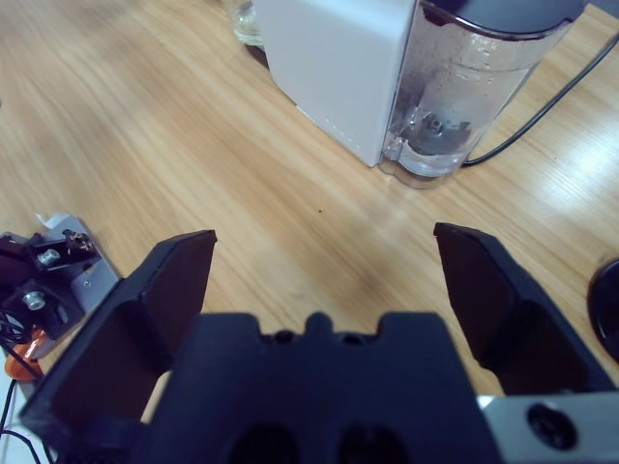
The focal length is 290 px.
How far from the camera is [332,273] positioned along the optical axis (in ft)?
0.918

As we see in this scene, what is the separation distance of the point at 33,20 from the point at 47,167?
33.6 centimetres

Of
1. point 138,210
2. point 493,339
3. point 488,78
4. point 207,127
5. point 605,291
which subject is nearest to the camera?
point 493,339

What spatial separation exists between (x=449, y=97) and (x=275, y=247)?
194mm

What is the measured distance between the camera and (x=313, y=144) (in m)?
0.329

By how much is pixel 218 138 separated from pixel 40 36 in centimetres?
39.5

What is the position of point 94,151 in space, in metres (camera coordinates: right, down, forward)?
(-0.271, -0.115, 0.346)

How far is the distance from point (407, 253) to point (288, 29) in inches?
9.22

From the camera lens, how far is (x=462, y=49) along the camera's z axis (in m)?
0.158

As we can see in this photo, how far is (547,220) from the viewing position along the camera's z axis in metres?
0.283

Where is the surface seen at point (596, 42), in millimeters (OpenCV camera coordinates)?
(365, -267, 353)

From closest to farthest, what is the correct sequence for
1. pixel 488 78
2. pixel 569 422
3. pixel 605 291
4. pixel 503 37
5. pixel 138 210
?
pixel 569 422
pixel 503 37
pixel 488 78
pixel 605 291
pixel 138 210

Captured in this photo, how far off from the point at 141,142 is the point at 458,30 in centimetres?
34.6

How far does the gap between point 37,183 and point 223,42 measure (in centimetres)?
29.7

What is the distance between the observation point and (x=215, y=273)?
28.7cm

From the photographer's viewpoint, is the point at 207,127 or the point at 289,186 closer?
the point at 289,186

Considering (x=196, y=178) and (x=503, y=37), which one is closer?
(x=503, y=37)

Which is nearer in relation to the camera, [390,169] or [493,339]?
[493,339]

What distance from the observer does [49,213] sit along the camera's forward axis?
0.322 metres

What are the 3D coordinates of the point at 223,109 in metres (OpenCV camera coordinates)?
(-0.115, -0.168, 0.353)

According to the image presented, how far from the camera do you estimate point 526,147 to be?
0.311 m

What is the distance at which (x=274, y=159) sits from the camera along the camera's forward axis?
12.82 inches

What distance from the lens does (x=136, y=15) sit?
42.3 centimetres
